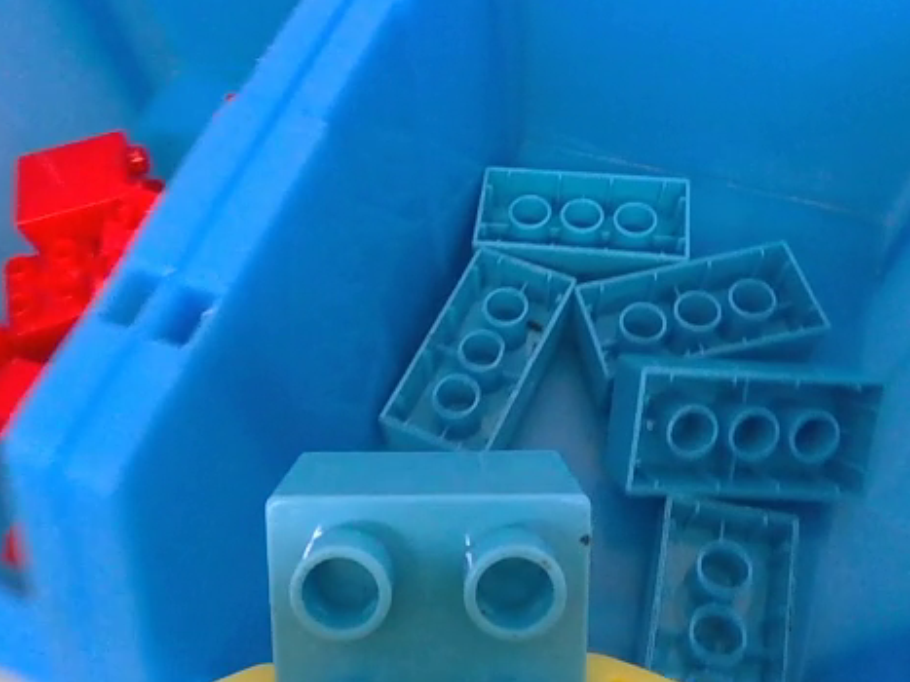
**Question:** Trimming the picture from its left side, which would disappear sooner: the red lego near (71, 184) or the blue lego near (429, 569)?
**Answer:** The red lego

**Question:** Rotate the picture so its left edge becomes the top. Is the blue lego near (429, 569) now above or below the red lego near (71, 184)?
**Answer:** Below

**Question:** Suppose someone insists the blue lego near (429, 569) is not closer to the camera than the red lego near (71, 184). Are they wrong or right?
**Answer:** Wrong

**Question:** Turn the image upside down: which of the blue lego near (429, 569) or the red lego near (71, 184) would now appear lower?
**Answer:** The red lego

